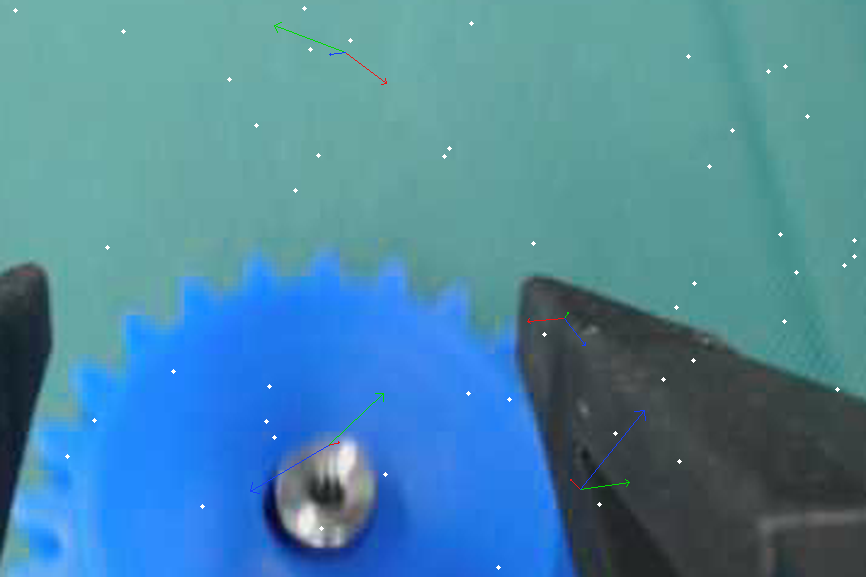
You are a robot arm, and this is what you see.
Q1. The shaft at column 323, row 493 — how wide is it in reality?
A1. 1.2 centimetres, roughly.

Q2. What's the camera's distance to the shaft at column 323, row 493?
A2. That's 18.7 centimetres.

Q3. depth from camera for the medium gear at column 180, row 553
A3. 18.6 centimetres, roughly.

